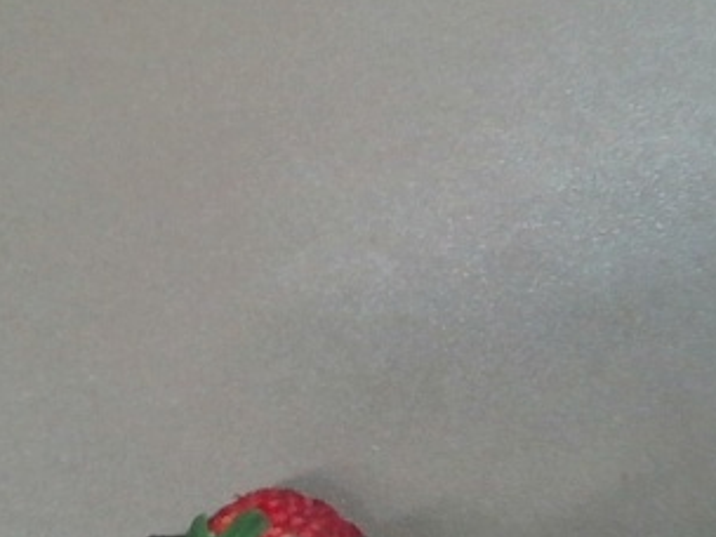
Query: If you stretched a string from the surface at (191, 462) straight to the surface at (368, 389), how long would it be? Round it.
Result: 4 cm
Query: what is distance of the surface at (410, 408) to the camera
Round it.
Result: 18 cm
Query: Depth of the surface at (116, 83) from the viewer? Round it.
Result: 19 cm
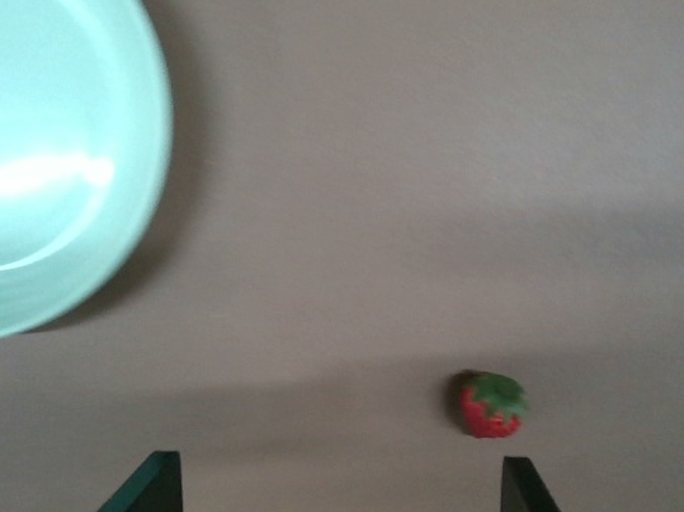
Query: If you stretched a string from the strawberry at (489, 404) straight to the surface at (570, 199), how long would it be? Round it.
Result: 11 cm
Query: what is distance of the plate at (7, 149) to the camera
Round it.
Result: 26 cm
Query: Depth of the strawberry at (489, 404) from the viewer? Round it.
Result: 25 cm
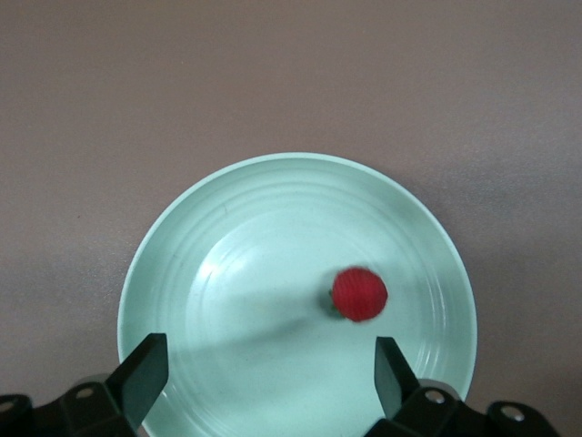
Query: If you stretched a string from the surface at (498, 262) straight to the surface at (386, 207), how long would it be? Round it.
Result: 8 cm
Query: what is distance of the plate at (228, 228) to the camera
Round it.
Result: 21 cm
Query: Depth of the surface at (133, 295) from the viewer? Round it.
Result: 20 cm
